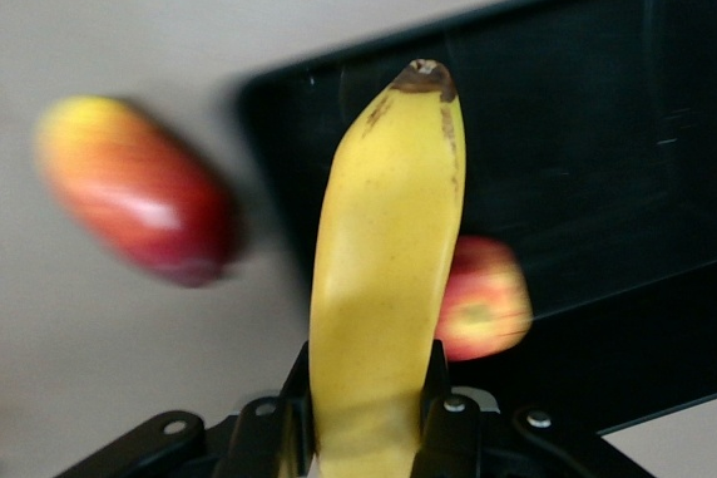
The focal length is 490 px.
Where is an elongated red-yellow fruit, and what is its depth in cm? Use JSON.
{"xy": [134, 190], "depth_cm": 24.4}
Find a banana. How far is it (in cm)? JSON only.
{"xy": [385, 254], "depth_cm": 12.7}
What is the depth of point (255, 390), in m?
0.35
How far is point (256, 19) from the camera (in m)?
0.27
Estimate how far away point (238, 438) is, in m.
0.10
